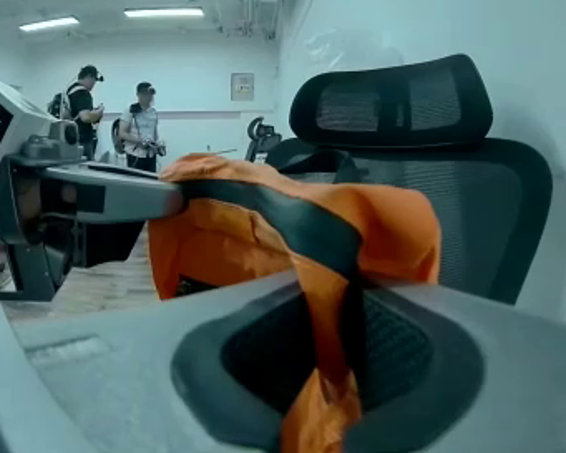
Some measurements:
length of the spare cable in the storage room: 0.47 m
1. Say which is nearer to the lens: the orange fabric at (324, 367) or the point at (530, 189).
The orange fabric at (324, 367)
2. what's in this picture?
An orange fabric item with a dark band is in front of a black mesh office chair, with two people standing in the background of a white-walled room.
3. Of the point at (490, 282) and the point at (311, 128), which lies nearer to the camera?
The point at (490, 282)
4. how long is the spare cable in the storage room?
The spare cable is 0.47 m long.
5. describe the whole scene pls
It's an indoor room with white walls and ceiling lights, seen through a wide-angle camera. A grey gripper part on the left is next to orange fabric with a dark band, and a black mesh office chair is behind it on the right. Two people in caps stand at the back left, one wearing a backpack.
